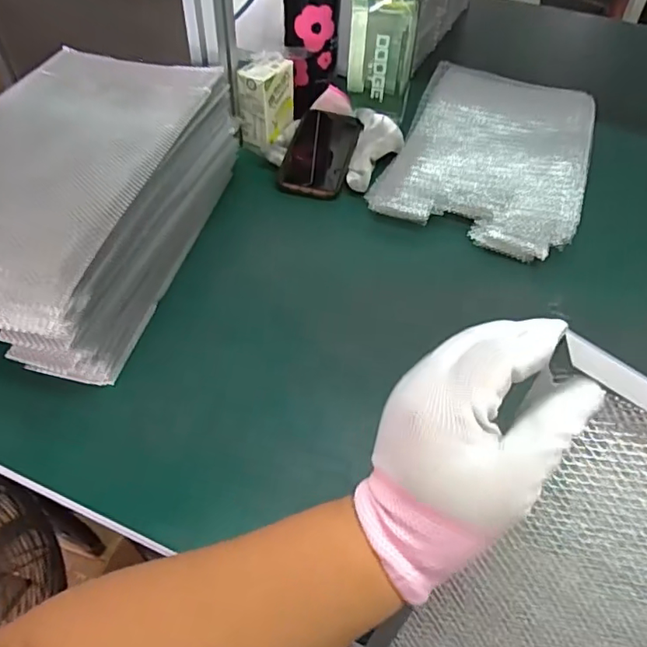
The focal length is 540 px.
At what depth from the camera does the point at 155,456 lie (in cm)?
46.1

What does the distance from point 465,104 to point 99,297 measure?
53.5cm

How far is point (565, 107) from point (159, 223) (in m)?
0.528

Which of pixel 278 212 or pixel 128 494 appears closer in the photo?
pixel 128 494

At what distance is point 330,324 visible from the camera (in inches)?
22.50

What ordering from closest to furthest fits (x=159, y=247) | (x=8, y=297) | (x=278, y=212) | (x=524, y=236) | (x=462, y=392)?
(x=462, y=392)
(x=8, y=297)
(x=159, y=247)
(x=524, y=236)
(x=278, y=212)

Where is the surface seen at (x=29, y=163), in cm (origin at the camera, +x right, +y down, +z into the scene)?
(-26.0, -14.1, 48.2)

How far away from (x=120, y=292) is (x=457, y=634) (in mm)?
373

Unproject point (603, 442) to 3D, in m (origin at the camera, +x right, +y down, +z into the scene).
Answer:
(0.135, 0.057, 0.261)

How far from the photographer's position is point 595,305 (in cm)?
55.7

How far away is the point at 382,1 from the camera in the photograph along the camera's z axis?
66.9 centimetres

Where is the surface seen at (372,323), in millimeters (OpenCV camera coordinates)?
(52, 0, 574)

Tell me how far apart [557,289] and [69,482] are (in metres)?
0.500

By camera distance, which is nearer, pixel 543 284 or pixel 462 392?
pixel 462 392

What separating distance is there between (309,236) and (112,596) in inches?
17.68

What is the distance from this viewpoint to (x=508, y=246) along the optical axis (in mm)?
604

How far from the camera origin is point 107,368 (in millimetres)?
489

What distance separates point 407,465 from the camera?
0.805ft

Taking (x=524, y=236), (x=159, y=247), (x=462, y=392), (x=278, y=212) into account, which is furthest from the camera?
(x=278, y=212)

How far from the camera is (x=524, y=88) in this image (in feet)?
2.442

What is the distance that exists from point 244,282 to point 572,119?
45.4 centimetres

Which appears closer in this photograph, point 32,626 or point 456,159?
point 32,626

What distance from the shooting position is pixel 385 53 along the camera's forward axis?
2.305 feet
